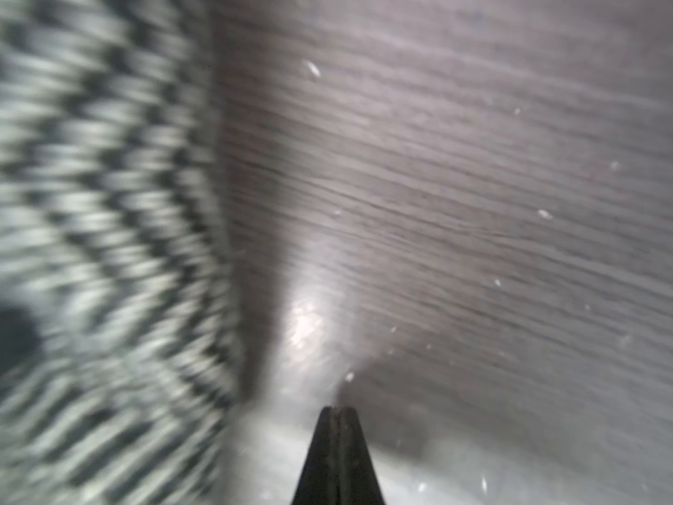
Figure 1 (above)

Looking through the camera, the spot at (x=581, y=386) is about 0.08 m away.
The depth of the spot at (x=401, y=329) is 0.09 m.
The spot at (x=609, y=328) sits 0.07 m from the camera.
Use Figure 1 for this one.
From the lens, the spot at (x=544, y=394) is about 0.08 m away.
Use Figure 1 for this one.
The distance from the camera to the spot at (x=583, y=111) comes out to 0.07 m.
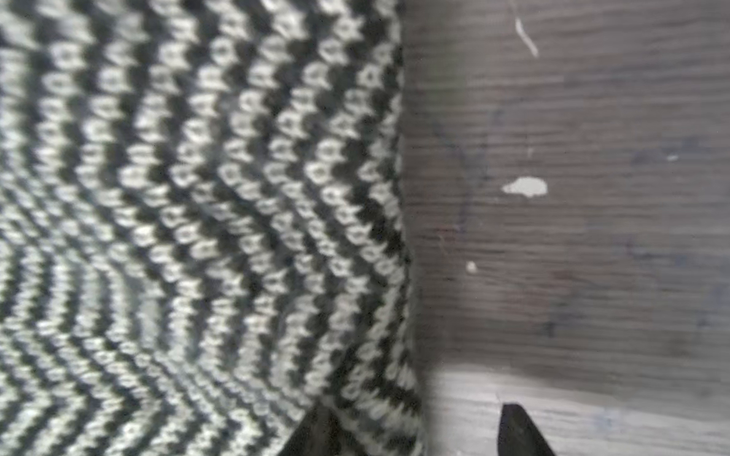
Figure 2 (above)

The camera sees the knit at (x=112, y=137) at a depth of 0.08 m.
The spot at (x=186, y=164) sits 0.09 m from the camera.
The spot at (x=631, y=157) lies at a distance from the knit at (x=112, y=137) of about 0.10 m.
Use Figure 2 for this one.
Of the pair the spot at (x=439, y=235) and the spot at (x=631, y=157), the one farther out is the spot at (x=439, y=235).
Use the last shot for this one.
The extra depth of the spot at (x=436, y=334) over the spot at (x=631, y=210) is 0.03 m.
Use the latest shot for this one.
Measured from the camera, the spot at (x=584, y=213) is 0.08 m away.
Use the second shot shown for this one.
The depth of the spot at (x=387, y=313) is 0.10 m.
